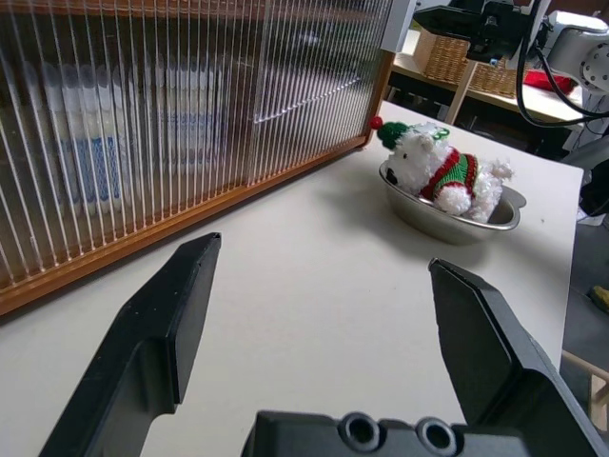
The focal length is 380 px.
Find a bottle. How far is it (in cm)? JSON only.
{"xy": [70, 88], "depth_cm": 18.4}
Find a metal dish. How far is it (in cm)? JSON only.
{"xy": [417, 211], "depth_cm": 35.9}
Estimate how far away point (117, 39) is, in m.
0.191
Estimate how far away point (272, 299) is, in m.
0.261
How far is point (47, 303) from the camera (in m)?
0.222
